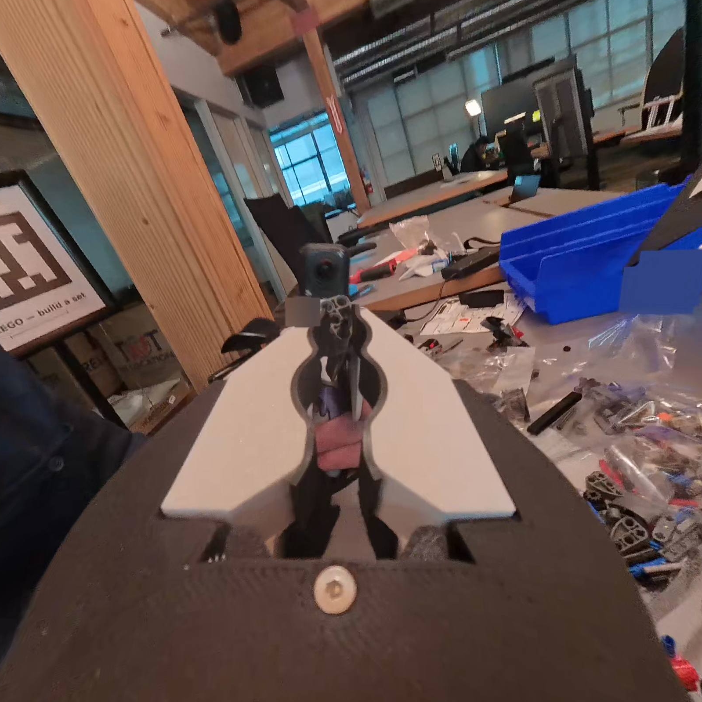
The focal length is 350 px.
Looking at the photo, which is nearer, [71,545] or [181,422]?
[71,545]

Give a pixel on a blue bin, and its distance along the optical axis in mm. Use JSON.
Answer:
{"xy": [580, 261], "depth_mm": 451}

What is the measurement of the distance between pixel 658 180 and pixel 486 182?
6.084 ft

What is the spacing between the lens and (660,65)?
2295mm

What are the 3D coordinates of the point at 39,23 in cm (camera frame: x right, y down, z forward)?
(-47.0, -49.5, 50.6)

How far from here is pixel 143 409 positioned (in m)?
2.19

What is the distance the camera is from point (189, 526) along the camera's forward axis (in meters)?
0.06

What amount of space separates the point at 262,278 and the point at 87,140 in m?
4.19

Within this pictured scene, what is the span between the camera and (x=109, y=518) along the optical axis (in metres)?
0.06

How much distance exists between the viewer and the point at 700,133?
2.559 feet

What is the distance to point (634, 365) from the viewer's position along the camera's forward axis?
382 millimetres

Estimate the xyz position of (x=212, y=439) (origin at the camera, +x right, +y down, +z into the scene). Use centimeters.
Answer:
(-3.0, 1.9, 7.6)

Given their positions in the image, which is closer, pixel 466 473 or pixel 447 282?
pixel 466 473

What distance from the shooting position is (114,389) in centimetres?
278.9

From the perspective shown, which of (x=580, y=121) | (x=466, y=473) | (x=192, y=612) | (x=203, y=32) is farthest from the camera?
(x=203, y=32)

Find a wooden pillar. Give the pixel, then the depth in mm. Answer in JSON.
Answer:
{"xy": [109, 142], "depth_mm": 570}

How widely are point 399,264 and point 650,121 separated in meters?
2.75

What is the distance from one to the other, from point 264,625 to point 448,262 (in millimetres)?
821

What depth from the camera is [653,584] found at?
0.21 meters
